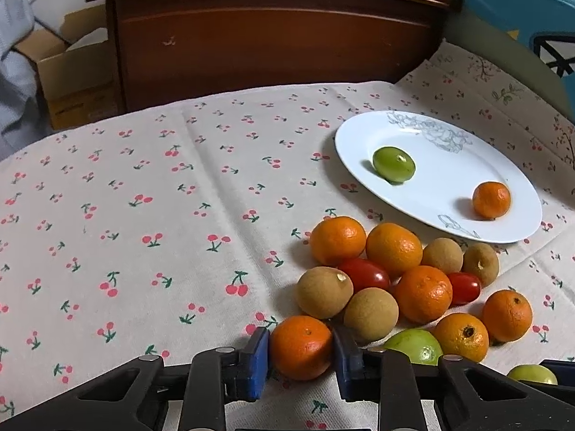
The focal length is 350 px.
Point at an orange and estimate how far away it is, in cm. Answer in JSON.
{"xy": [301, 347], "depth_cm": 13.8}
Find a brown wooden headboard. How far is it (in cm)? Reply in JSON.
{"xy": [275, 40], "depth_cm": 37.4}
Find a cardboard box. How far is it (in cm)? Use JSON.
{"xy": [65, 73], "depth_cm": 38.7}
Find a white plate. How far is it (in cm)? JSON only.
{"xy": [481, 152], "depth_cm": 33.4}
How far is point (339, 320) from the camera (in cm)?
17.7
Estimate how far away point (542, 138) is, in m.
0.325
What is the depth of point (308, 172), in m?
0.278
